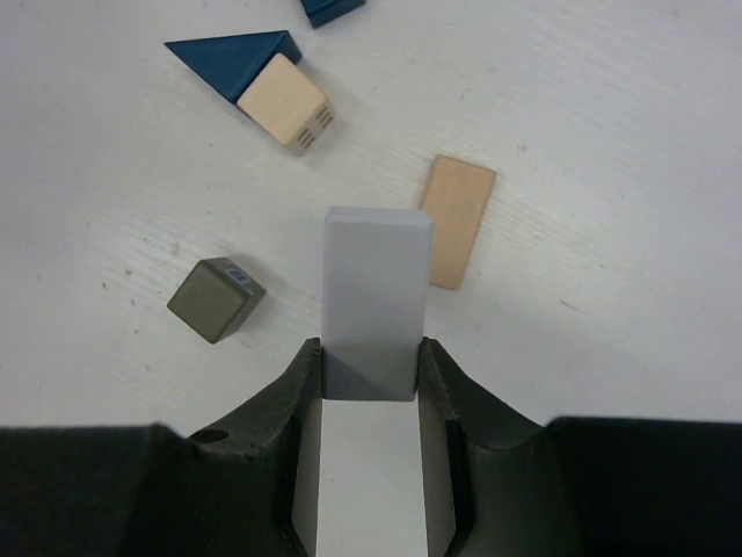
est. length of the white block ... 2 inches
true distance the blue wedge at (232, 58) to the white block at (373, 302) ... 6 inches
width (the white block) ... 1 inch
